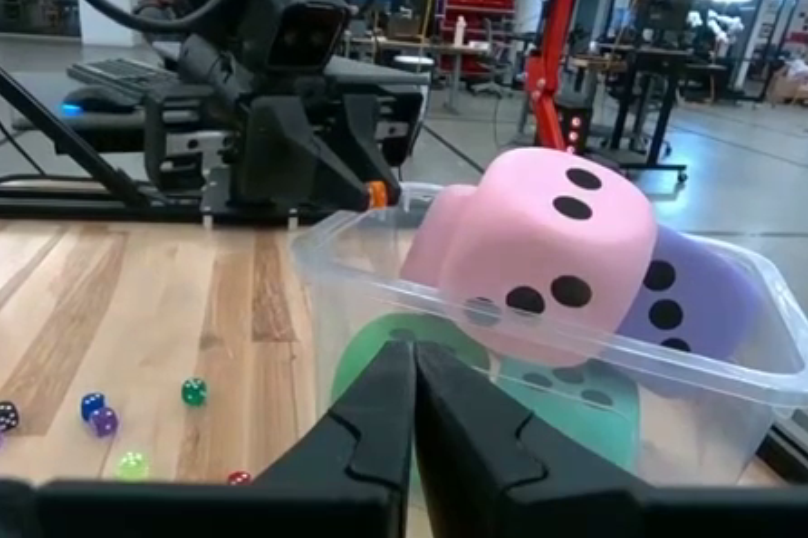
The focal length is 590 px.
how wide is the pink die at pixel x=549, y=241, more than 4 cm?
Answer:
yes
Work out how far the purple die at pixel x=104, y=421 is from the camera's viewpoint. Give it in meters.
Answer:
roughly 0.386 m
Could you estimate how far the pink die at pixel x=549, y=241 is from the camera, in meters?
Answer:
roughly 0.248 m
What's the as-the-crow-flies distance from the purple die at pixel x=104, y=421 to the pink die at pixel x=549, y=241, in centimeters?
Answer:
roughly 30.5 cm
